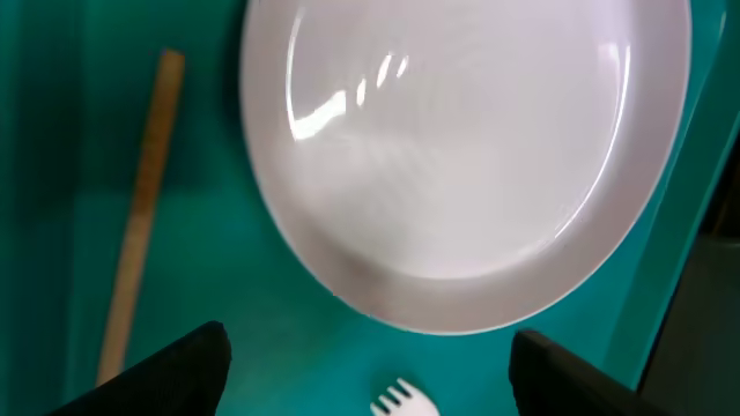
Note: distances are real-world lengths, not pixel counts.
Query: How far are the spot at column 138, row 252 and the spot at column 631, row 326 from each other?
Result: 0.261 meters
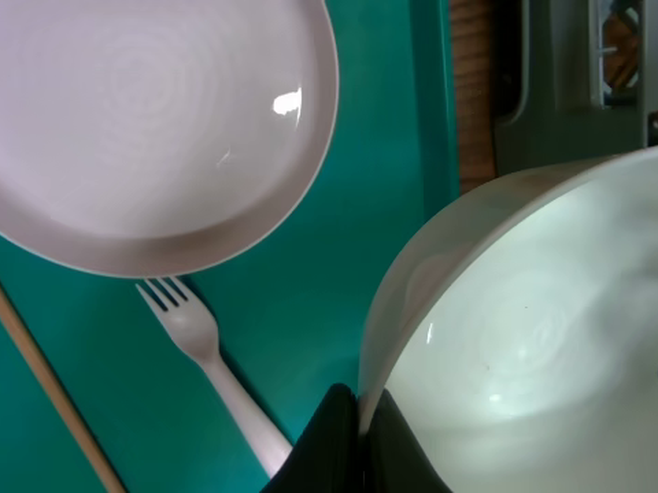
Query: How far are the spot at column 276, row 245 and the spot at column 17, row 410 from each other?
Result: 0.168 meters
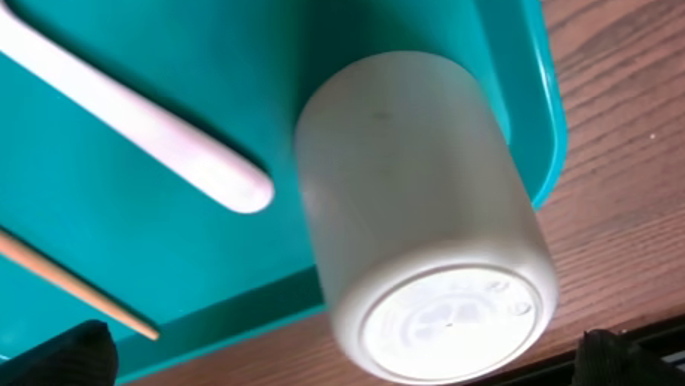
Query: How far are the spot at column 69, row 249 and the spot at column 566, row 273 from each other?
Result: 0.233 meters
